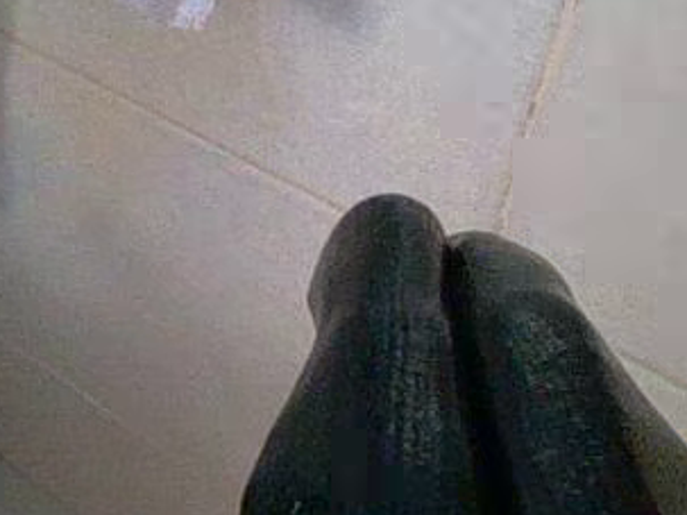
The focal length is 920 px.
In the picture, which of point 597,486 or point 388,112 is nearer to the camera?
point 597,486

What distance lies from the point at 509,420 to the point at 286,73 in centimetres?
23.5

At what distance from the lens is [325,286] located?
0.084 meters

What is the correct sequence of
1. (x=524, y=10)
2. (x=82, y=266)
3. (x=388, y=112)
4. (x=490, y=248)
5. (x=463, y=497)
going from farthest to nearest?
(x=82, y=266) > (x=388, y=112) > (x=524, y=10) > (x=490, y=248) > (x=463, y=497)

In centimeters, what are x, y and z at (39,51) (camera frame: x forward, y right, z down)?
(34.6, -11.7, -8.0)

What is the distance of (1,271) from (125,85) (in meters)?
0.230

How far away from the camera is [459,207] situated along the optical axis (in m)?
0.290

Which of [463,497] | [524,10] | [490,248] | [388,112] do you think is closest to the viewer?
[463,497]

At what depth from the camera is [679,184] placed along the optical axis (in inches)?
9.50

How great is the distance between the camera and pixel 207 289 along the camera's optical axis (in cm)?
40.6

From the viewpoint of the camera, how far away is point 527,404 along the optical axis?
0.214ft

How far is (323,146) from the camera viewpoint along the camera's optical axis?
0.303m

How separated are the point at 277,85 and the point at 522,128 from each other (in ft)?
0.273

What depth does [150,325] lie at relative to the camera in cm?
46.2

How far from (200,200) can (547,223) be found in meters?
0.147

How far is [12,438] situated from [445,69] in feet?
2.078

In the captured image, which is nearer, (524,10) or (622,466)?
(622,466)

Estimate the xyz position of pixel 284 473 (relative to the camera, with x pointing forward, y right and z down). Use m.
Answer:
(0.061, -0.004, 0.014)

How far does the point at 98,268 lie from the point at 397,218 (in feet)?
1.257

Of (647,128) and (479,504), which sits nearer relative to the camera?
(479,504)

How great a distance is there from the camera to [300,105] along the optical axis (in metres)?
0.295

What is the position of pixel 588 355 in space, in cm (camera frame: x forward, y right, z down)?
(7.0, 1.8, 0.7)

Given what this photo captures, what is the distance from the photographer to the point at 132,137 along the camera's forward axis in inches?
14.03
